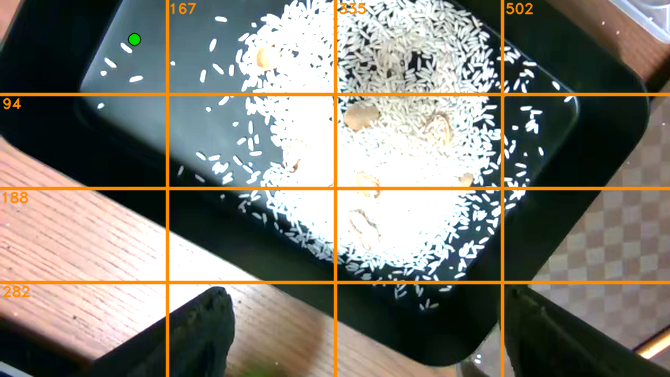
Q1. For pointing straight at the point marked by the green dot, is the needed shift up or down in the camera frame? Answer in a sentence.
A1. It's up.

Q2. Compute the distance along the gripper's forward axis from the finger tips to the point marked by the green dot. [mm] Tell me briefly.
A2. Roughly 132mm ahead of the tips.

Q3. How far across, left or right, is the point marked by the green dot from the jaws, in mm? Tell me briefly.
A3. 121mm to the left, more or less.

